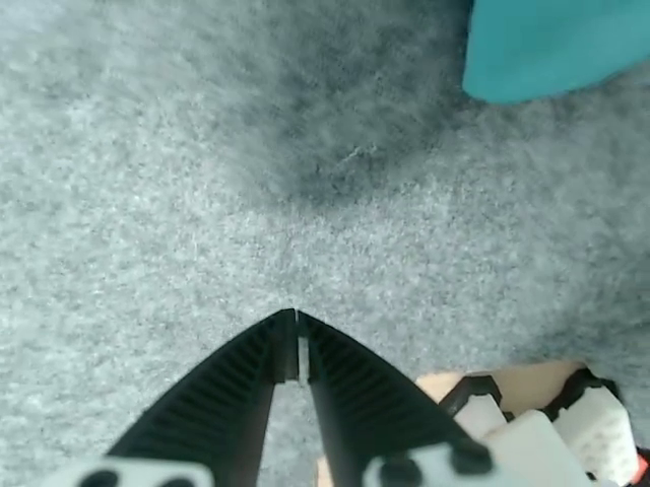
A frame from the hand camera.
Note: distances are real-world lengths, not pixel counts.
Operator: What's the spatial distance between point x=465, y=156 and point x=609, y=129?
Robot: 48 mm
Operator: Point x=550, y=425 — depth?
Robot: 207 mm
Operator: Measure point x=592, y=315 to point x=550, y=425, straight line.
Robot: 60 mm
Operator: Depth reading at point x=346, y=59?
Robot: 128 mm
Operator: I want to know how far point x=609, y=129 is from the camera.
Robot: 148 mm
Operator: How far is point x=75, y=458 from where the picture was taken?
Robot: 189 mm
